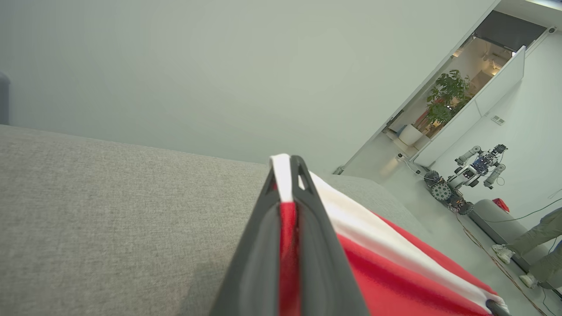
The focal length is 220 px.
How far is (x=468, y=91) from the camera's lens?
3.526 metres

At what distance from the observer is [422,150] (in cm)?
284.6

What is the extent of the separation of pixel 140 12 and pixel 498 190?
3747mm

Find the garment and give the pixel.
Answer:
[394,281]

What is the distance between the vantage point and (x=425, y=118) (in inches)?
153.86

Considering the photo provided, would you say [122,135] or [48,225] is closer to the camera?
[48,225]

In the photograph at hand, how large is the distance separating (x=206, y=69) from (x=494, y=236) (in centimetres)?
322.6

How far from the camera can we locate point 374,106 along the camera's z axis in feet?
2.223

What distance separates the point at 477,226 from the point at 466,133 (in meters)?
1.303

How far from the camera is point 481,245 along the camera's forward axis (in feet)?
6.618

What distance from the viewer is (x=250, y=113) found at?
520 mm

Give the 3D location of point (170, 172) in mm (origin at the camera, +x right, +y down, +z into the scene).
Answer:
(-100, 19, 193)

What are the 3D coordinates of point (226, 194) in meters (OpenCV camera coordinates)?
(-0.052, 0.042, 0.208)

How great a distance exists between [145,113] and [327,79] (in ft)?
1.377

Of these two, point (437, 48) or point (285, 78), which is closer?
point (285, 78)

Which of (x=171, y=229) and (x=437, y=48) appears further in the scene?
(x=437, y=48)

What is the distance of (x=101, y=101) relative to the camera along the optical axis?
0.378 meters

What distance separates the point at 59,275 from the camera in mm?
95
